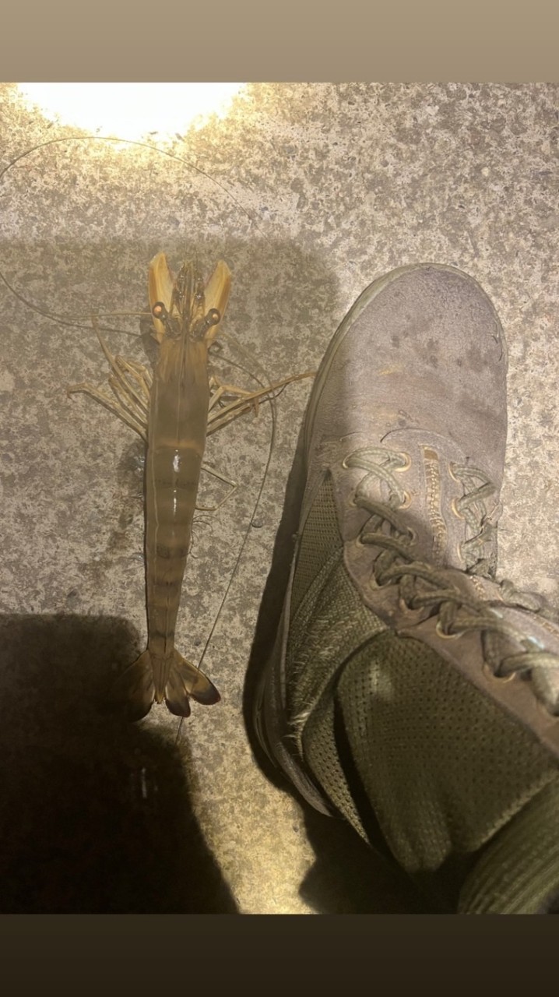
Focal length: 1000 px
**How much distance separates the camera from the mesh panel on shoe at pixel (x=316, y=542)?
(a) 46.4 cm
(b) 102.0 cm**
a

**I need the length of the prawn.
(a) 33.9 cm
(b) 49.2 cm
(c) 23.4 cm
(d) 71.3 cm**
c

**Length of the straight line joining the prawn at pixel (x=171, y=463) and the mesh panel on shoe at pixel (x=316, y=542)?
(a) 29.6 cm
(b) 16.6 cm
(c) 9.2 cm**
c

